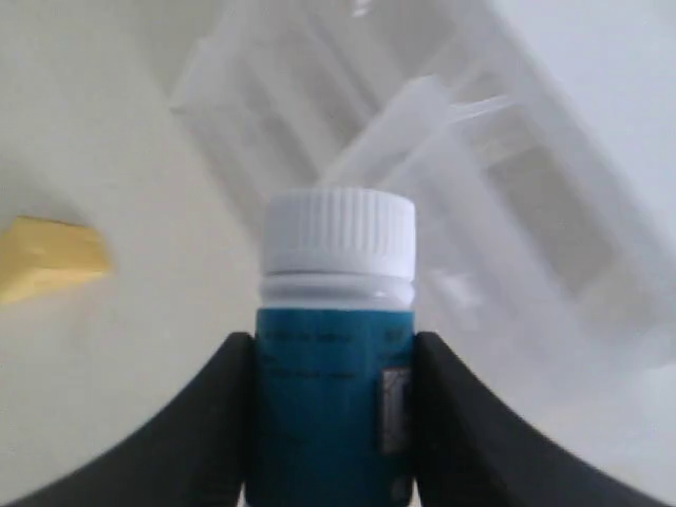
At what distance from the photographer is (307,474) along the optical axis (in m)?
0.094

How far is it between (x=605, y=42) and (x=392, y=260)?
358 mm

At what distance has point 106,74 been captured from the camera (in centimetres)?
43.4

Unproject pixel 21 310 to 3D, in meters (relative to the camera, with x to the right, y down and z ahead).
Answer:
(-0.186, 0.047, 0.311)

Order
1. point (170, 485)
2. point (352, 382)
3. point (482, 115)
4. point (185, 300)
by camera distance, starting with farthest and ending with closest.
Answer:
1. point (185, 300)
2. point (482, 115)
3. point (352, 382)
4. point (170, 485)

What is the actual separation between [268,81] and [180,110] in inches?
4.61

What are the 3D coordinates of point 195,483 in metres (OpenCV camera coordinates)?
(-0.018, 0.033, 0.069)

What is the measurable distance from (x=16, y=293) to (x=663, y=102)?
454 millimetres

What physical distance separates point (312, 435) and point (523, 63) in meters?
0.238

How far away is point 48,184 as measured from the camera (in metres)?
0.358

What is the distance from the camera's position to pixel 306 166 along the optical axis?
350 millimetres

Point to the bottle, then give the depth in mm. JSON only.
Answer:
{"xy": [338, 237], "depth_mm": 102}

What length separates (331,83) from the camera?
322mm

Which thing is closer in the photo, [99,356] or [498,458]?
[498,458]

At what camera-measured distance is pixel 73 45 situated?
43.1 centimetres

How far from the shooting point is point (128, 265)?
1.186 feet

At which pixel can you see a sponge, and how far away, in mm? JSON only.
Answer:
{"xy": [47, 259], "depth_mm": 321}

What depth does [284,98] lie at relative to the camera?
0.351m

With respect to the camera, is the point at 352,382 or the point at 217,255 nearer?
the point at 352,382
